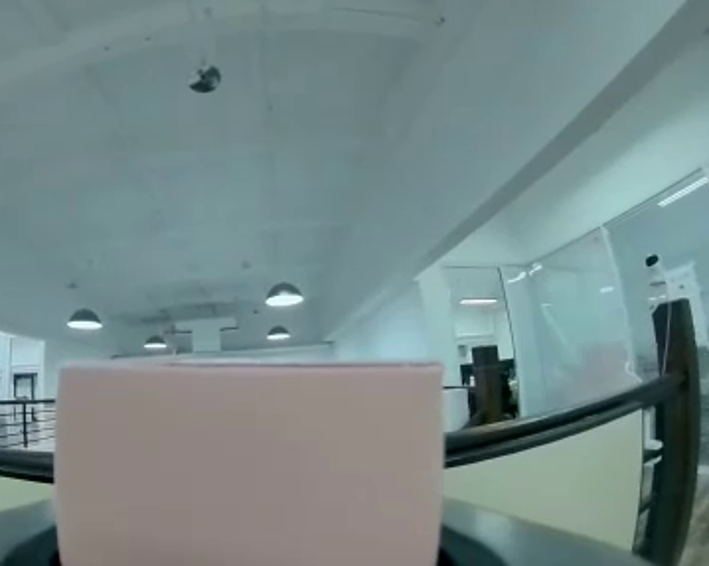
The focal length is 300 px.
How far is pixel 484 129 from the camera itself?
199.5cm

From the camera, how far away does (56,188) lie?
2357 millimetres

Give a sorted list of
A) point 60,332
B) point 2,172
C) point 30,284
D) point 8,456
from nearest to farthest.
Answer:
point 8,456, point 2,172, point 30,284, point 60,332

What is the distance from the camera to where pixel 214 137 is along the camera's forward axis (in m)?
2.722

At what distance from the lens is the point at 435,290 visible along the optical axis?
359.9 centimetres

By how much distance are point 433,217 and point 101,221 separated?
410.0 cm

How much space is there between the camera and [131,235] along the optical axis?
3.667 metres

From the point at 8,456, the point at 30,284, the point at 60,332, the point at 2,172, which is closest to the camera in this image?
the point at 8,456

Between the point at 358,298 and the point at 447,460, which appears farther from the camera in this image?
the point at 358,298

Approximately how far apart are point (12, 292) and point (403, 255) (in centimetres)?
563.9

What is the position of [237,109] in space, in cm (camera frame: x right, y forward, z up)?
(-96.7, 252.2, 166.4)

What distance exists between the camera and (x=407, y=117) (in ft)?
9.534

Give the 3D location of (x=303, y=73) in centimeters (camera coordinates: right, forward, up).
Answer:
(-32.7, 238.8, 181.3)

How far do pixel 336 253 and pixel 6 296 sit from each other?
5.740 m

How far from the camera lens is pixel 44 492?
23.5 cm

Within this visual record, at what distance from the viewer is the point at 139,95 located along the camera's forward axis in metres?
1.979

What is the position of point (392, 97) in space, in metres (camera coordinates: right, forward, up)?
(0.438, 2.851, 1.784)

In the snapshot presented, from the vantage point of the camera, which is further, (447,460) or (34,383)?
(34,383)

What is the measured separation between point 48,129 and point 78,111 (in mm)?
393

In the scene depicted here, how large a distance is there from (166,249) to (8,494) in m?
4.850

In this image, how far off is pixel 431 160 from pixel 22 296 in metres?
5.901

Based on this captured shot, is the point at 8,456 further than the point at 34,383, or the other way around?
the point at 34,383

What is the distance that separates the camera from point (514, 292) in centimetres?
403.3
